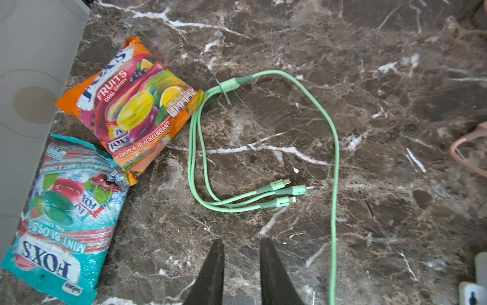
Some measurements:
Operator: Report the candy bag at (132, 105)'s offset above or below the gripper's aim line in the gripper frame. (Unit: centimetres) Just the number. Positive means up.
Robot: 4.3
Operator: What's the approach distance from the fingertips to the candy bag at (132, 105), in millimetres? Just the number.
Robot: 144
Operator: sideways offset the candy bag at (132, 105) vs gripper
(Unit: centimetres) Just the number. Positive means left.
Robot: 12.7
